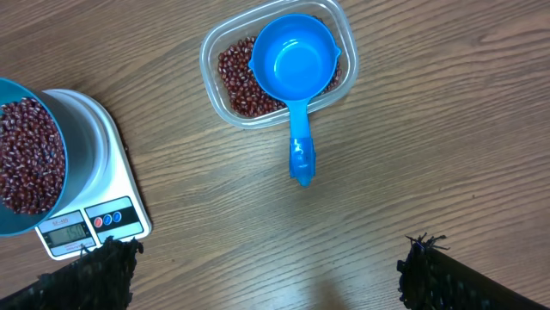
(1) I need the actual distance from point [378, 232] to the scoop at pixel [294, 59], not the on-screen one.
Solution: Roughly 25 centimetres.
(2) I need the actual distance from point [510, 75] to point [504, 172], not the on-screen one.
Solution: Roughly 12 centimetres.
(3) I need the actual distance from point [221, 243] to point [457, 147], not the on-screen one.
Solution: Roughly 33 centimetres.
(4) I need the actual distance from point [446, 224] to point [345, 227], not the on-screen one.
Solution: Roughly 13 centimetres.
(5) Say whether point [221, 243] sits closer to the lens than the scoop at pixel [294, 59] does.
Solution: No.
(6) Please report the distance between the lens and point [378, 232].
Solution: 37 centimetres, roughly.
